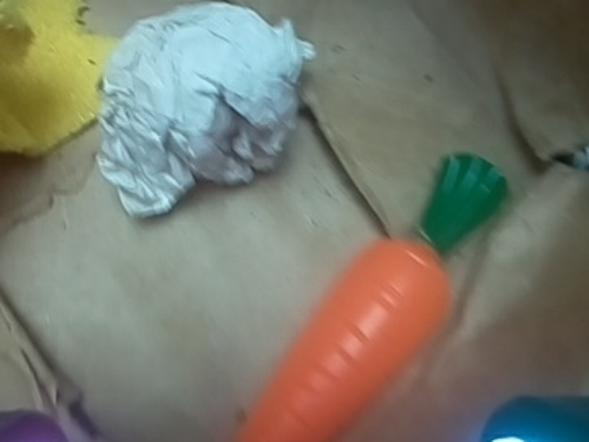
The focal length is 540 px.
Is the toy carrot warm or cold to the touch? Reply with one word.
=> Unknown
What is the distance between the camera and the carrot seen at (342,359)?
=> Roughly 14.9cm.
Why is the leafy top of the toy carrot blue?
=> It's green, not blue.
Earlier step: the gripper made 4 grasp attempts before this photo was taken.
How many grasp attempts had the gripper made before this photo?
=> The gripper had made 4 grasp attempts.
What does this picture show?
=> A plastic toy carrot and a crumpled silvery-white ball lie on a creased brown surface, with part of a yellow item at the upper left and purple and teal shapes at the bottom corners.
